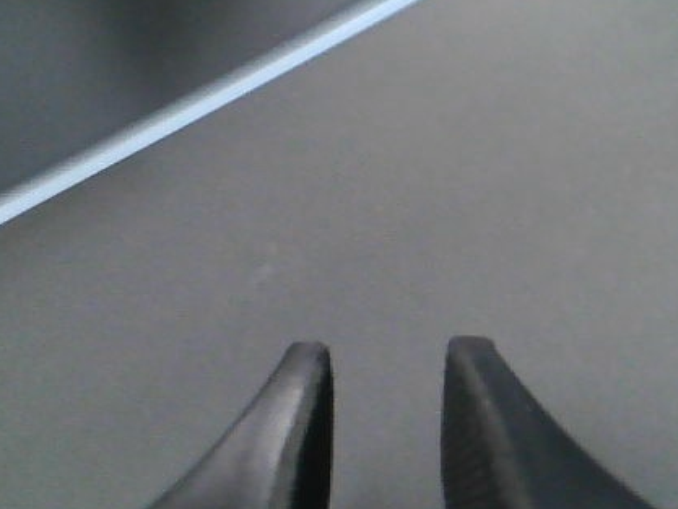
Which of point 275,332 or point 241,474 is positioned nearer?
point 241,474

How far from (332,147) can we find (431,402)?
0.357ft

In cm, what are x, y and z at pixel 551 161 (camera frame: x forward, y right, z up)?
(26.8, 7.3, 3.2)

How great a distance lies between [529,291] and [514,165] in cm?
5.1

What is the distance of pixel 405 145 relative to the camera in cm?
29.0

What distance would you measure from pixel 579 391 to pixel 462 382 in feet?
0.40

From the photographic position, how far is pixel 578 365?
22.7 centimetres

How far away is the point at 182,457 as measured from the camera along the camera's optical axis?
247 mm

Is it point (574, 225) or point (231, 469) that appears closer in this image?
point (231, 469)

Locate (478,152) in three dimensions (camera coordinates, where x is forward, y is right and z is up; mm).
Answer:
(280, 50, 36)

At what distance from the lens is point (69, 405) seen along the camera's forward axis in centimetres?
26.2

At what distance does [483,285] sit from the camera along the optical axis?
24.8cm

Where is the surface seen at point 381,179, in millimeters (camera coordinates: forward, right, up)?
(283, 15, 27)

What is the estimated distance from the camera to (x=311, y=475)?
10.6 centimetres

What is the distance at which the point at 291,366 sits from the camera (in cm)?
11.2

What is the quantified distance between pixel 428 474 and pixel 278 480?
146 millimetres

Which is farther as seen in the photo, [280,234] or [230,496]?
[280,234]

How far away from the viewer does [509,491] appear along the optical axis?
3.42 inches

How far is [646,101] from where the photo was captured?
10.63 inches

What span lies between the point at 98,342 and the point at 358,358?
89 mm

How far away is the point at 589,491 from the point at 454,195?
0.20 meters
